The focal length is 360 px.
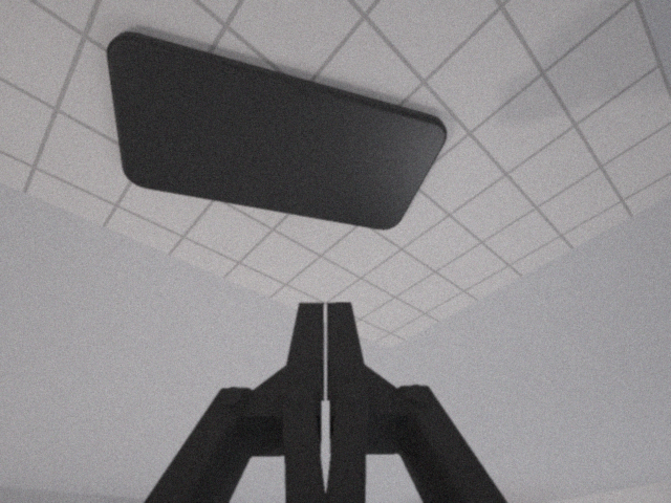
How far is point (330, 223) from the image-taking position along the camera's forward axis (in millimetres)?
229

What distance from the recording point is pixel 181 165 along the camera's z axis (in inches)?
7.14

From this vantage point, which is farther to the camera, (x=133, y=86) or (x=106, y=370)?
(x=106, y=370)

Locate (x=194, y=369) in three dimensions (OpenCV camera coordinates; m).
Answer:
(-0.140, 0.117, 0.357)

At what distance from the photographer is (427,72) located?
166mm

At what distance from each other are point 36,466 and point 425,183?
2.321ft

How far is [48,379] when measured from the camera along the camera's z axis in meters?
0.350

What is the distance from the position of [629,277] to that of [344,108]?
28.7 cm

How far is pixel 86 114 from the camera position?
0.168 meters

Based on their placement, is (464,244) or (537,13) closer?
(537,13)

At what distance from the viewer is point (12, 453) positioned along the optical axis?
492mm

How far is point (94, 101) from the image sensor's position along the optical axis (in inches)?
6.44

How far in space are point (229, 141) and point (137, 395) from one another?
1.126 feet

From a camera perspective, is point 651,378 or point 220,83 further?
point 651,378

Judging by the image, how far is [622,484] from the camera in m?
1.099

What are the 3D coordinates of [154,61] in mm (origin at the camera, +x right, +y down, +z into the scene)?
(-74, -78, 146)

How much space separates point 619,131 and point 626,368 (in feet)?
1.238

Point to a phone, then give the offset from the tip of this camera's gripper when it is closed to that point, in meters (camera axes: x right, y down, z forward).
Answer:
[264, 136], offset (-0.031, -0.079, 0.058)
